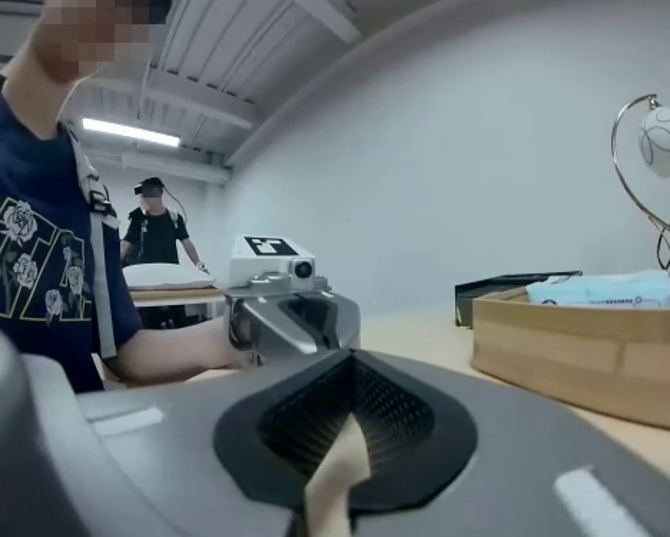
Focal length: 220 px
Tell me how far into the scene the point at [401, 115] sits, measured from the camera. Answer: 113.5 centimetres
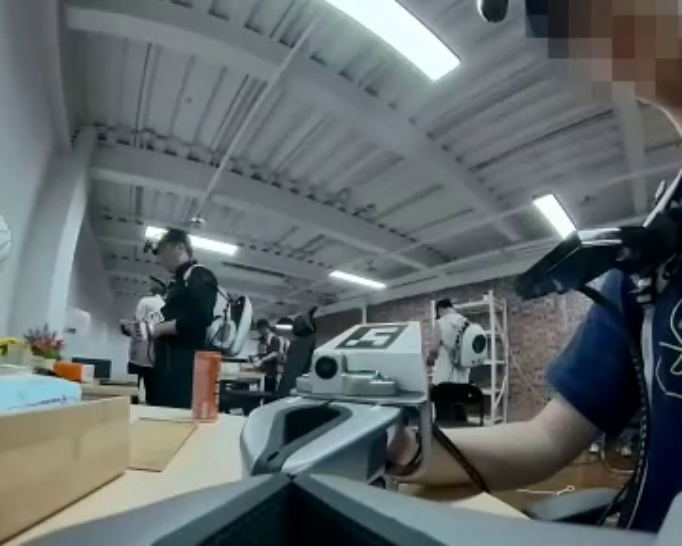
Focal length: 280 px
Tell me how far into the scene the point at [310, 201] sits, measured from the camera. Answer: 372.3 centimetres
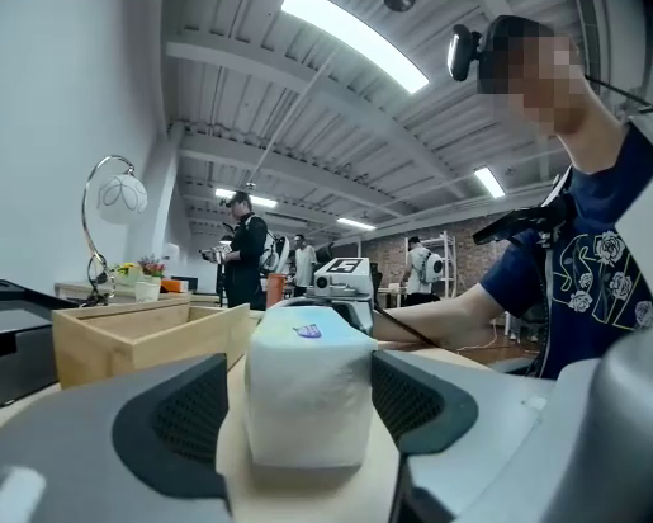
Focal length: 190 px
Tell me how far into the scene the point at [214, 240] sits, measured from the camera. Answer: 434.4 centimetres
